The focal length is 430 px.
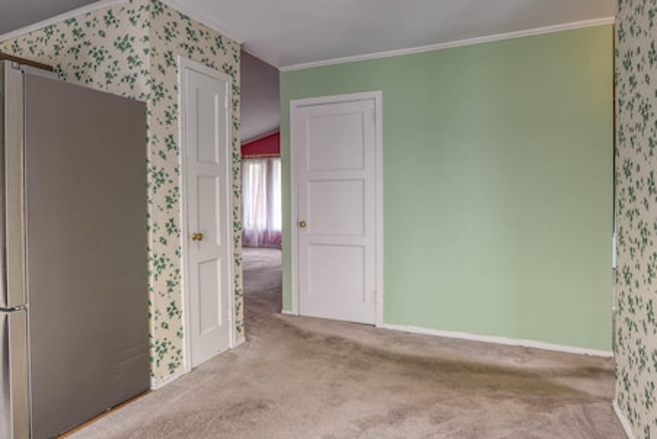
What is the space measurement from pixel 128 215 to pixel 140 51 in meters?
0.99

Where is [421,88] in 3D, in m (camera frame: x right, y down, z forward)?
(0.78, -1.13, 3.80)

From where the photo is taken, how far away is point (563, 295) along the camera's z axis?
3521mm

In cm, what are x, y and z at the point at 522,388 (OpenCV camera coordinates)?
(117, 103, 286)

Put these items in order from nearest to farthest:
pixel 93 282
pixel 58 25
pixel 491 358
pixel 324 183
pixel 93 282, pixel 58 25, pixel 491 358, pixel 324 183

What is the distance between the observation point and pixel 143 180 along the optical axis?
2.50 m

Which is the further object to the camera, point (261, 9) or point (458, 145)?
point (458, 145)

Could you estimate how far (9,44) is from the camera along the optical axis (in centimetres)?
297

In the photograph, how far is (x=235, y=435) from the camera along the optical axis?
7.14 ft

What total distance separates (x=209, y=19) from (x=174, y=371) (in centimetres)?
240

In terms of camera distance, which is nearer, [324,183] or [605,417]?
[605,417]

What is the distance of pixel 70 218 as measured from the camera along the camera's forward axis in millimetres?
2071

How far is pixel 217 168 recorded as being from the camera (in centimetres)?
315

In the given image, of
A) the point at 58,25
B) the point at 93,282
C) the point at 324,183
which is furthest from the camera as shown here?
the point at 324,183

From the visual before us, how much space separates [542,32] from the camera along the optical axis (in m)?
3.45

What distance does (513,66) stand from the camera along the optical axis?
11.6 feet

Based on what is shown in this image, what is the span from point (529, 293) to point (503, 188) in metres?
0.84

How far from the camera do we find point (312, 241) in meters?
4.19

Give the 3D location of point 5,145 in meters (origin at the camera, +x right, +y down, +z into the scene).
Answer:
(-1.46, -0.33, 1.78)

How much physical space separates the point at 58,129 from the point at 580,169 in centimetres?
349

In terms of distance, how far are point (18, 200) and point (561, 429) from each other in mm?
2884

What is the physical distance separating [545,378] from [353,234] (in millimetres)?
1798
